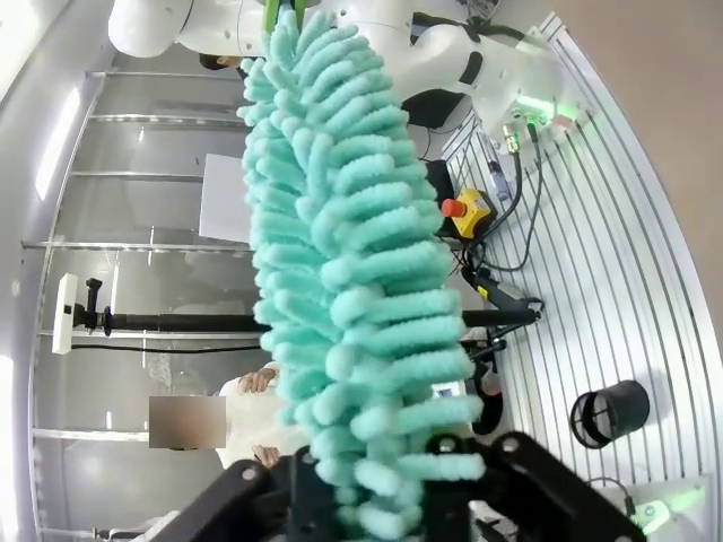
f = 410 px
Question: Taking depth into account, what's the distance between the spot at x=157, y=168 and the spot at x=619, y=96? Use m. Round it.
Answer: 2.93 m

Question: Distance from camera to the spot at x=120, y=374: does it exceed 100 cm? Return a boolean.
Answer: true

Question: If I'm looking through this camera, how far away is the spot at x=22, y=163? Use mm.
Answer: 1854 mm

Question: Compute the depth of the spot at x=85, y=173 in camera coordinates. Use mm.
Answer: 2374 mm

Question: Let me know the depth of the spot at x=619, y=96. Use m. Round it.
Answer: 0.37 m

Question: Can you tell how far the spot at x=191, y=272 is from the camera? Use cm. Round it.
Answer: 252 cm

